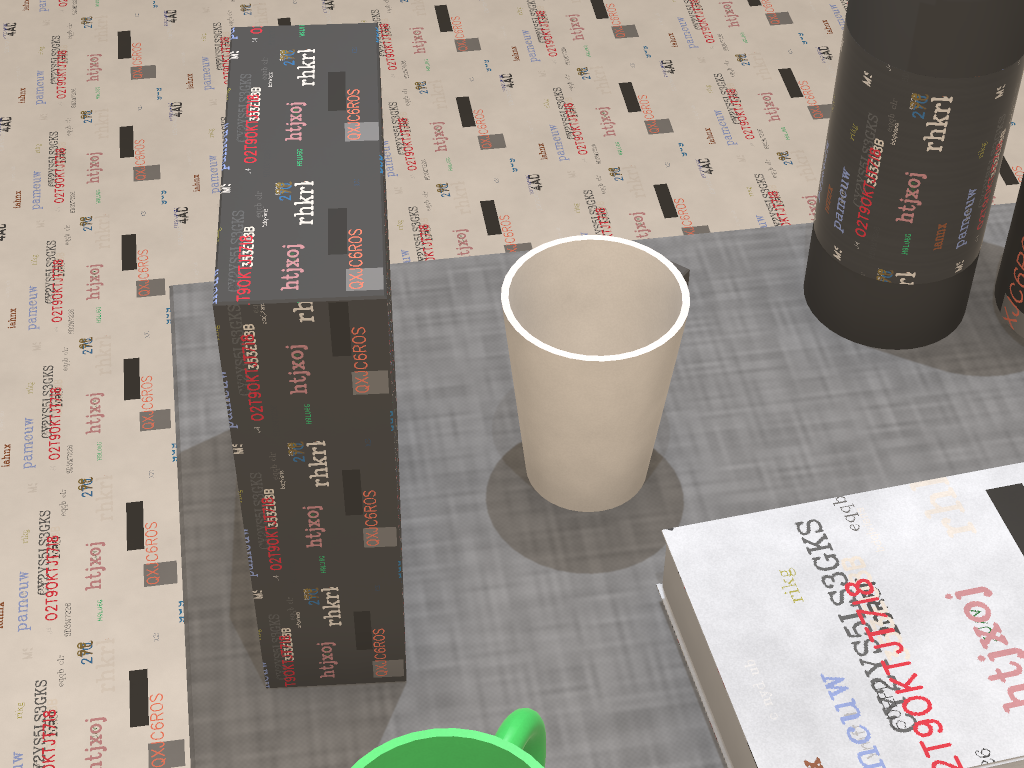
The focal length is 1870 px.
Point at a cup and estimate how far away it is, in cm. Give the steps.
Position in the image: (589, 397)
Opposite edges: (544, 497), (611, 236)
Apparent span = sqrt((611 - 544)**2 + (497 - 236)**2) = 269 px
Physical span ~ 11.3 cm
Depth = focal length * physical span / apparent span = 1870 * 11.3 / 269 = 78.6 cm
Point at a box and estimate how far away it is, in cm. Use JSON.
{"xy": [312, 351], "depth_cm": 59.4}
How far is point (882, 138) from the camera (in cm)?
77.9
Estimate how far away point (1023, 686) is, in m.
0.679
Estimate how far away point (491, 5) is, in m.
2.194
